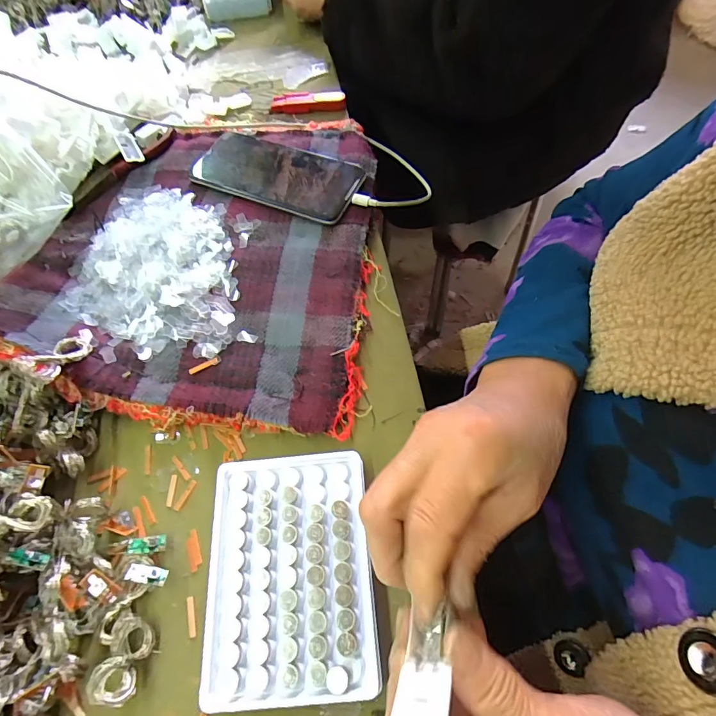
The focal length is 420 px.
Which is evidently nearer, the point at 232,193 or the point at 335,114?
the point at 232,193

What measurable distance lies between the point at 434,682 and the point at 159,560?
0.190m

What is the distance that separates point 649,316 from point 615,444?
73 mm

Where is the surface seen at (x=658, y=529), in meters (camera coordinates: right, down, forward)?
(0.157, 0.089, 0.220)

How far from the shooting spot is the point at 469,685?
6.37 inches

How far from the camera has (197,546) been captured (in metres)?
0.273

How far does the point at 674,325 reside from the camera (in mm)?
206

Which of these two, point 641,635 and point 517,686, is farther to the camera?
point 641,635

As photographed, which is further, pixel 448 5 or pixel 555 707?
pixel 448 5

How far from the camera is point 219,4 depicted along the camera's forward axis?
61.0 centimetres

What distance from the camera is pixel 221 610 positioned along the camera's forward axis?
23.9 cm

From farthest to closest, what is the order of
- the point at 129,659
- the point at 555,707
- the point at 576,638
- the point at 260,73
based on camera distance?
the point at 260,73
the point at 576,638
the point at 129,659
the point at 555,707

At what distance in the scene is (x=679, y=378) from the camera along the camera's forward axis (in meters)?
0.198

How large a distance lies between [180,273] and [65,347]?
102 mm

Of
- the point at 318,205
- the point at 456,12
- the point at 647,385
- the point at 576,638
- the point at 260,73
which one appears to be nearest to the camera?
the point at 647,385

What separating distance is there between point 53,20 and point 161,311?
48.9cm

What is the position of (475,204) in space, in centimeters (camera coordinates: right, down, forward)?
(19.2, -25.1, 69.1)

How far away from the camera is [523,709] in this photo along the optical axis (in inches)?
6.21

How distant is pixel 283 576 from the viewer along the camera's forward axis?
244mm

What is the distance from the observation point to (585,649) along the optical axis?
296mm

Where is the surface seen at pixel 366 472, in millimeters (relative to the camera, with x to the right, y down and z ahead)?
(5, 78, 288)

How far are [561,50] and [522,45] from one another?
5.2 cm

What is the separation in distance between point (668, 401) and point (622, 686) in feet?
0.488
